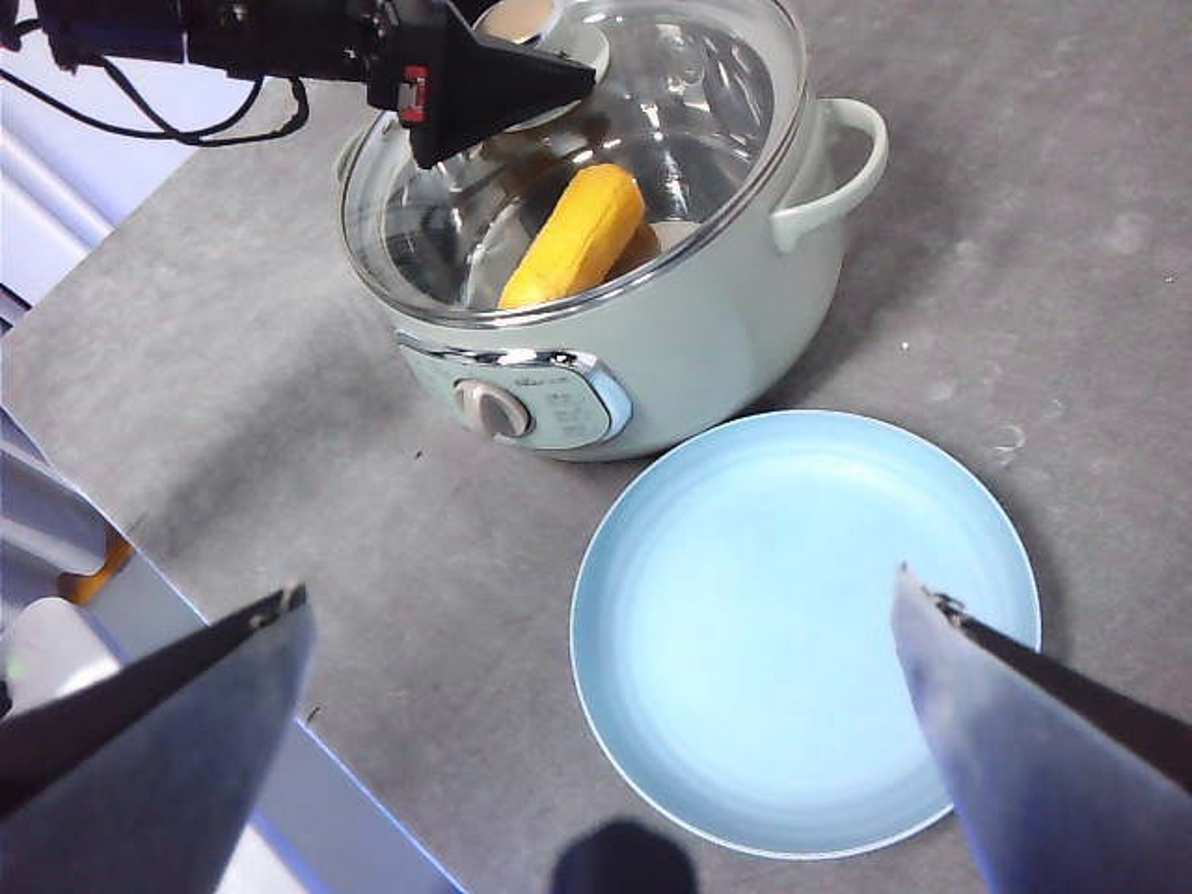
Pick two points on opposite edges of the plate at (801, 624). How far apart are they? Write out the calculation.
Actual size: about 20.0 cm
Opposite edges: (686, 829), (903, 430)
Size in the image = sqrt((903 - 686)^2 + (829 - 430)^2) = 454 px
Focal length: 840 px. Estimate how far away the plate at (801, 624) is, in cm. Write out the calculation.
Distance = focal length * actual size / size in the image = 840 * 20.0 / 454 = 37.0 cm
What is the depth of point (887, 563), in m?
0.379
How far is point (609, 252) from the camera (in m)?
0.457
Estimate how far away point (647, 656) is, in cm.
39.3
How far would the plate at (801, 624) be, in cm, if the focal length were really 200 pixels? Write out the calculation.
Distance = focal length * actual size / size in the image = 200 * 20.0 / 454 = 8.8 cm
